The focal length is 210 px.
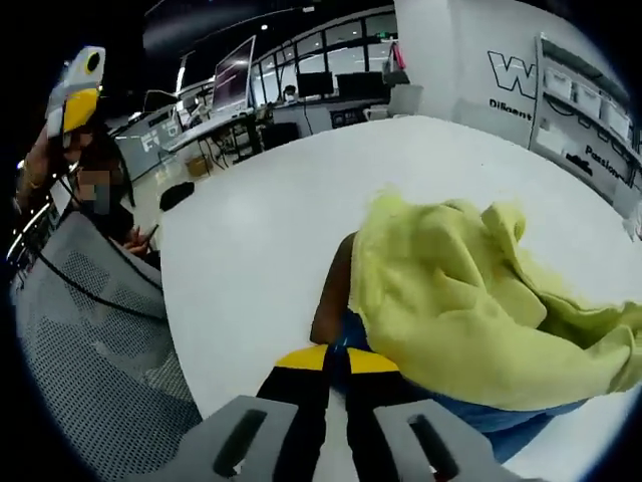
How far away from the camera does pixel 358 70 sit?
107.02 inches

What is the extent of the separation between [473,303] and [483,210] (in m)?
0.220

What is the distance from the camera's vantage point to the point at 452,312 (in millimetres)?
89

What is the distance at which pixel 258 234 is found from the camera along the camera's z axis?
245mm

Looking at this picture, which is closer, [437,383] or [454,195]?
[437,383]

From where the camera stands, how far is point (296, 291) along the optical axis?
0.590 ft

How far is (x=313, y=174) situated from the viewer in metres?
0.354

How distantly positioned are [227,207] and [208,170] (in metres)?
3.765

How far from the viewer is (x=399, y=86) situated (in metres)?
1.695

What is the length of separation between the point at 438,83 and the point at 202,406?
2880mm

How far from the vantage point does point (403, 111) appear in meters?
1.729

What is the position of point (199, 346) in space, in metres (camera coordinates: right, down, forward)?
(-0.118, 0.084, 0.145)

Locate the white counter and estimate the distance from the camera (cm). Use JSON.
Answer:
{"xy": [261, 231], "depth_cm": 24.9}

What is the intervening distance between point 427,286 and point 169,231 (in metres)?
0.396

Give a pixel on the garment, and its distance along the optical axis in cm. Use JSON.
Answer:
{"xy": [471, 301], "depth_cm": 8.6}

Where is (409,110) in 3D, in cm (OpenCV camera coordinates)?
(75.9, -139.8, 166.9)

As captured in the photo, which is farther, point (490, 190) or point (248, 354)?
point (490, 190)

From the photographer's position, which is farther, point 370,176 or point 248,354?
point 370,176

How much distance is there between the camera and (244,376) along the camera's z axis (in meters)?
0.127

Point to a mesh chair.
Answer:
[90,331]
